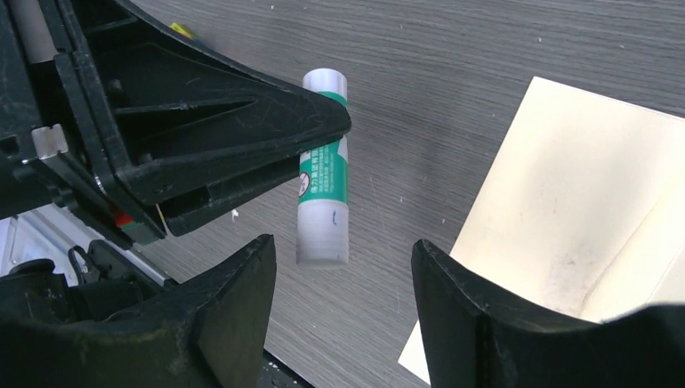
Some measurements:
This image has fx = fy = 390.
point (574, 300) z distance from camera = 22.6 cm.
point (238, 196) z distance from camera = 15.5 cm.
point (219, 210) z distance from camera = 15.6 cm.
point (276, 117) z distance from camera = 14.3 cm.
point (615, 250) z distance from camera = 21.6 cm.
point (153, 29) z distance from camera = 13.8 cm.
